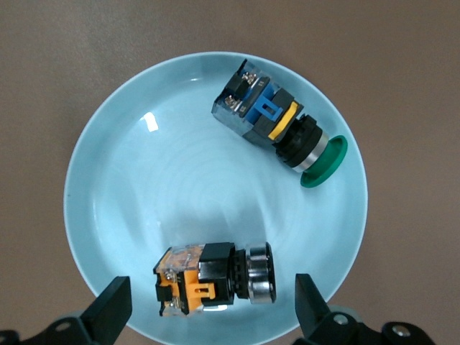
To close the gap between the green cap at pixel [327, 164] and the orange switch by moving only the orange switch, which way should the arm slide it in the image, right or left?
right
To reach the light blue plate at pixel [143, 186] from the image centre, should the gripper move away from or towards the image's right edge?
away from
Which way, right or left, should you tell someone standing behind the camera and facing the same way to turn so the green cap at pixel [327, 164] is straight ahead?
right
